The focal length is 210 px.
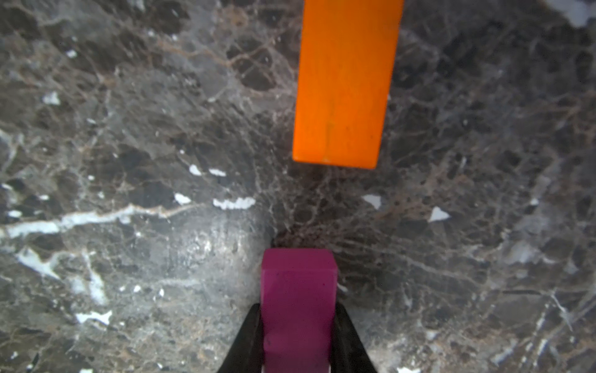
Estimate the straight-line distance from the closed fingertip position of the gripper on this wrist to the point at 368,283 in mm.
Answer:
35

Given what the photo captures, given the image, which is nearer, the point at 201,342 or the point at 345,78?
the point at 345,78

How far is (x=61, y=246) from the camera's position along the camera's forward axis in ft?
0.313

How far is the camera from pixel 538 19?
0.072 metres

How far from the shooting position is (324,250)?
0.088 metres

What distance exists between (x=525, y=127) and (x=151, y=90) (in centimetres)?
14.4

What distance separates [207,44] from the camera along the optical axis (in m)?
0.076

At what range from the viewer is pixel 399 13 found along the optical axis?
6.1cm

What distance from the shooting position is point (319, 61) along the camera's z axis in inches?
2.54

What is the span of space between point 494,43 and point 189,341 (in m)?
0.175

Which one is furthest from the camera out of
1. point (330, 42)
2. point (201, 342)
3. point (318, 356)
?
point (201, 342)

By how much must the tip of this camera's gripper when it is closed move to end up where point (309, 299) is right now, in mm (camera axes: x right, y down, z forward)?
(5, -12, -16)

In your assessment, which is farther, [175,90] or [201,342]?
[201,342]

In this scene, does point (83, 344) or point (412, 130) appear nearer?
point (412, 130)

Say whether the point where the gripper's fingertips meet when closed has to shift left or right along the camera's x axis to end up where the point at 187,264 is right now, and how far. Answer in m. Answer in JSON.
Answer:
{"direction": "left", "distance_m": 0.050}

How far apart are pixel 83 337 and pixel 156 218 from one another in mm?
77

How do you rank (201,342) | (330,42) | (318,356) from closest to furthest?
(330,42)
(318,356)
(201,342)

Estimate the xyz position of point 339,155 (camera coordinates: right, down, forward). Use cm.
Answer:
(1.5, -1.1, 7.0)

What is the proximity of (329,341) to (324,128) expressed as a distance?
0.075 m

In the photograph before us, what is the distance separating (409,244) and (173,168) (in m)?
0.105

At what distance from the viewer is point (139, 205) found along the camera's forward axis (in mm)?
90

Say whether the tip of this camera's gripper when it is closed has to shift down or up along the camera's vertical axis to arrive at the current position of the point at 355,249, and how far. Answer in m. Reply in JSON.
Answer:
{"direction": "up", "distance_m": 0.027}

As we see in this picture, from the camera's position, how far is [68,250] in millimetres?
96

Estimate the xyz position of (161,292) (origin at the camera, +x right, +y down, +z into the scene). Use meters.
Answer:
(-0.064, 0.045, 0.100)

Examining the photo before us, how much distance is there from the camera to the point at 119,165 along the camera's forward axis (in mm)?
87

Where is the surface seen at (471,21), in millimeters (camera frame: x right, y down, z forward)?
(61, -55, 73)
